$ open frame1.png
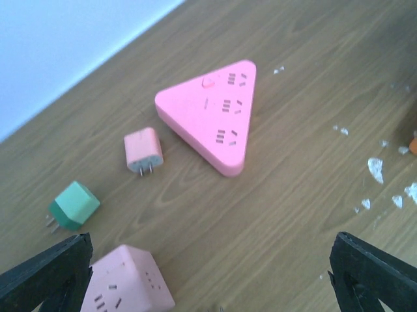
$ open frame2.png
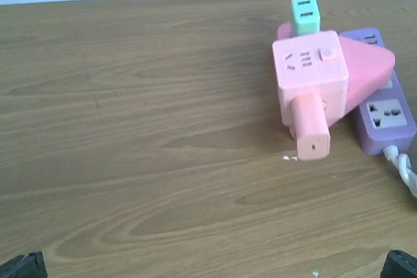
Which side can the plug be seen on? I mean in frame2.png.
Right.
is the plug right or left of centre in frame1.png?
Left.
